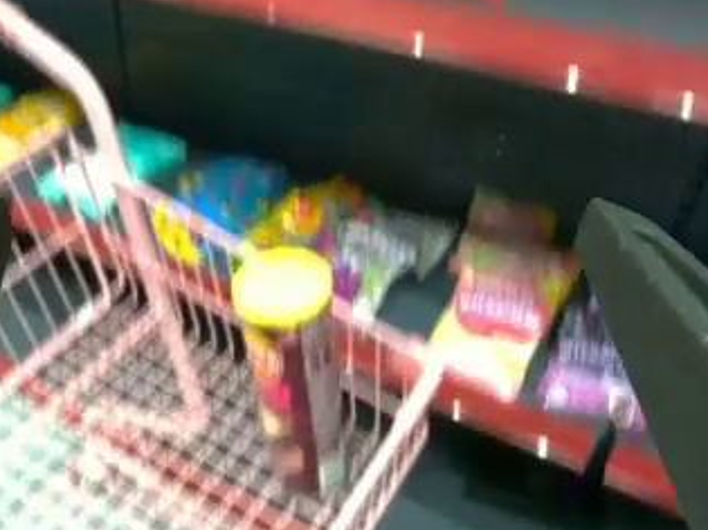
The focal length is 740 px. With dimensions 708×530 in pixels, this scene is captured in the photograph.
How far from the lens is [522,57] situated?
59.6 cm

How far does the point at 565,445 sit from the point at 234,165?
1.910ft

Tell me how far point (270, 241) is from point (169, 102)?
1.254ft

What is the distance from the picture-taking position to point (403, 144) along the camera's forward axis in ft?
3.448

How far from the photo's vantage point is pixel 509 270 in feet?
3.029

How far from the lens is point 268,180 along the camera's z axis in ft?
3.499

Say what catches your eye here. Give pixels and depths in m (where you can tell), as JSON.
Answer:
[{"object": "maroon chip can", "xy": [291, 378], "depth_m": 0.512}, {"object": "pink cart", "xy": [5, 28]}]

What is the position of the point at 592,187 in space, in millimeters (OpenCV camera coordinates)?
(296, -99, 976)

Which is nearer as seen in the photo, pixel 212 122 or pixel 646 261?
pixel 646 261

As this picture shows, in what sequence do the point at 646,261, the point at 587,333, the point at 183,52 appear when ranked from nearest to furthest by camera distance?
the point at 646,261 < the point at 587,333 < the point at 183,52

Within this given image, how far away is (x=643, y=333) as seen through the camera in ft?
0.355

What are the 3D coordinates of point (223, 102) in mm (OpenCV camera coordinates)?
(-204, -256, 1130)

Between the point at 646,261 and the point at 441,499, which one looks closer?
the point at 646,261

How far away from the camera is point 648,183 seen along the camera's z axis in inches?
37.48

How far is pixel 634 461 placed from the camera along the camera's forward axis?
796 mm

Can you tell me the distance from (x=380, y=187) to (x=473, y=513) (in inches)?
20.22

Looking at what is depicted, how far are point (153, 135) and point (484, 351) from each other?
1.991 feet

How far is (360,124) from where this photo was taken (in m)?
1.062
